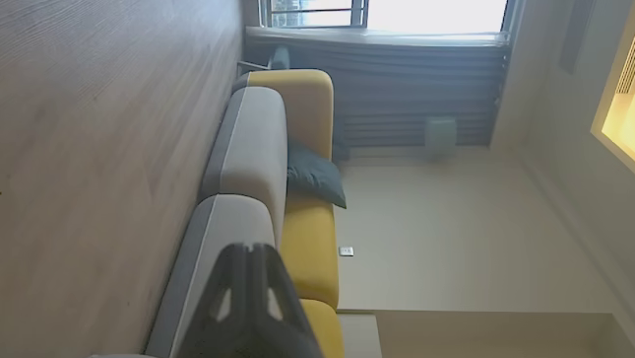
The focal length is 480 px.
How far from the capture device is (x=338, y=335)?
2.22m

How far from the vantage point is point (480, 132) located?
4.23 metres

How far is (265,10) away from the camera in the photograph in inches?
154.27

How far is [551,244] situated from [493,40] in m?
1.61

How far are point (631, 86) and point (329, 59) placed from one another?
82.57 inches

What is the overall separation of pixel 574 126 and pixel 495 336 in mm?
1718

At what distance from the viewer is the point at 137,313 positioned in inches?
52.80

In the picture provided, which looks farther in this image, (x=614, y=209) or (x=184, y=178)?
(x=614, y=209)

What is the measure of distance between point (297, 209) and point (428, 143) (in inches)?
63.55

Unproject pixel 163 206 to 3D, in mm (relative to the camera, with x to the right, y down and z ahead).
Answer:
(-539, 96, 1626)

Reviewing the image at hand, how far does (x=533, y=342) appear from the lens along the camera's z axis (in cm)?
296.6

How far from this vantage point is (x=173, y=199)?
175.2 centimetres

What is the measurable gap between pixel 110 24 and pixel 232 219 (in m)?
0.88

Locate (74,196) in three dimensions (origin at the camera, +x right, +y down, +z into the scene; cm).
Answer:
(-52.8, 3.8, 98.8)

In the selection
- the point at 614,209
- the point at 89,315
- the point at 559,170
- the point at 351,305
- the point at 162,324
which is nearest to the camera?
the point at 89,315

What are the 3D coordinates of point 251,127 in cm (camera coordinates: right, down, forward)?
(-35.6, -26.9, 252.2)

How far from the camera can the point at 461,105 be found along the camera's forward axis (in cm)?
410.5

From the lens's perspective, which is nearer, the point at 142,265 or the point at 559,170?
the point at 142,265

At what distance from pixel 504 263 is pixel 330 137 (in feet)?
4.46

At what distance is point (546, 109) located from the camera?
13.123 feet

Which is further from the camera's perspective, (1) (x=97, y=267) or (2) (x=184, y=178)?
(2) (x=184, y=178)

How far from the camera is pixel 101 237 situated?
1126 millimetres

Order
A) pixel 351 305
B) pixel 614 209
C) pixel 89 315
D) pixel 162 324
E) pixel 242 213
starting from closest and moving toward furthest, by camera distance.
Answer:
pixel 89 315 < pixel 162 324 < pixel 242 213 < pixel 351 305 < pixel 614 209
